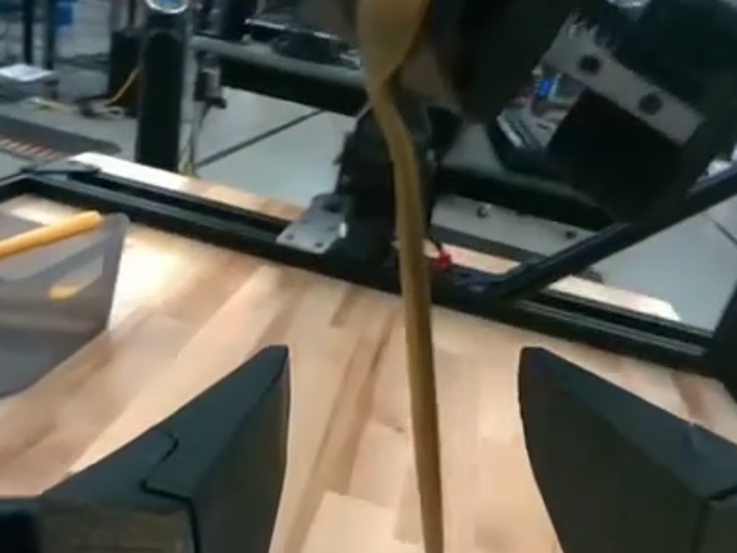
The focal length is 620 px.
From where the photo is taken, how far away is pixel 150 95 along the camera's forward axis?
189.9cm

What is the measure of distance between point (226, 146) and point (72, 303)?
3.605 m

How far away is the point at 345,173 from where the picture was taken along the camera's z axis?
59.0 centimetres

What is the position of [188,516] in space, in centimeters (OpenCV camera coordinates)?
(-1.7, 2.2, 5.7)

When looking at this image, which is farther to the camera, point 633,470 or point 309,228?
point 309,228

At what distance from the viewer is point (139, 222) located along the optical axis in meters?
0.628

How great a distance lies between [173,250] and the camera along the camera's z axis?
590 mm

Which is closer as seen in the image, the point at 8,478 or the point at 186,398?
the point at 8,478

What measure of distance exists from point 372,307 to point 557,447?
1.580 ft

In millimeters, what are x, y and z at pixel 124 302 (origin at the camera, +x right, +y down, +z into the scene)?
(-197, 20, 488)

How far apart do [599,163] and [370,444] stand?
266 millimetres

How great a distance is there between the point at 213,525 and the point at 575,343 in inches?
22.85

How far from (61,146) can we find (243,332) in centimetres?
339.0

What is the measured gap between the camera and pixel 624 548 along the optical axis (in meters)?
0.074

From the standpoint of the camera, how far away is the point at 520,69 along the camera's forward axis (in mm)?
166

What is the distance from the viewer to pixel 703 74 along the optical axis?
17.3 cm

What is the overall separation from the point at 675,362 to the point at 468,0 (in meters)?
0.535

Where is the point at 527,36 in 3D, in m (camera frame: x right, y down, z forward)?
(0.042, -0.064, 0.163)

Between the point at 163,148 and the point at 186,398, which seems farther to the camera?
the point at 163,148

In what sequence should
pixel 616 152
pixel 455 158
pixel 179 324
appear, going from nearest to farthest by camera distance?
pixel 616 152 → pixel 179 324 → pixel 455 158

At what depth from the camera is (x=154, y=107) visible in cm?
191.6

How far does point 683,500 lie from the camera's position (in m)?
0.063

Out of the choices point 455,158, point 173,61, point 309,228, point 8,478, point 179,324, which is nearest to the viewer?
point 8,478
